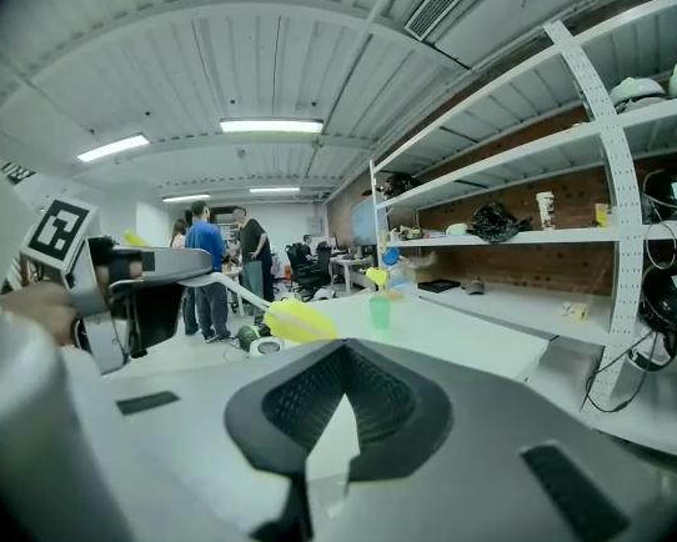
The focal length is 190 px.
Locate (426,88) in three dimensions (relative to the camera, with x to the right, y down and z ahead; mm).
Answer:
(1061, -2203, 1524)

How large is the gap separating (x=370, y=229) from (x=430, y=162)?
4.053ft

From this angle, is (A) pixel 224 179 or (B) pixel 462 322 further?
(A) pixel 224 179

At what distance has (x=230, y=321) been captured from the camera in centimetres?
277.2

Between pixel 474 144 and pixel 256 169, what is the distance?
413.2 centimetres

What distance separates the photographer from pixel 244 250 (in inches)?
112.55

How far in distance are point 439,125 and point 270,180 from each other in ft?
14.308

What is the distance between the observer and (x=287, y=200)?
5.508 m

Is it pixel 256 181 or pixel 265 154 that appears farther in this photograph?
pixel 256 181

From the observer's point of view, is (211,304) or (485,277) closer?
(485,277)

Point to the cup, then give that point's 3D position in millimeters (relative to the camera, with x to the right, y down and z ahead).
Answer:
(380, 310), at (130, 125, 583)

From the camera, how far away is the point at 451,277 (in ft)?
6.173

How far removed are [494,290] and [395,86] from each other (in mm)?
2442

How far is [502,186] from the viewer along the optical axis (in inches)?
44.56

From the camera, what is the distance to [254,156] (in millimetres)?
3144

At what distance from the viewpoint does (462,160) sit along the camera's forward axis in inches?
56.53

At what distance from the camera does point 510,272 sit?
1.242 metres

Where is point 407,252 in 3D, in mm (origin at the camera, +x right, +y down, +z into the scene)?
(965, -242, 2516)
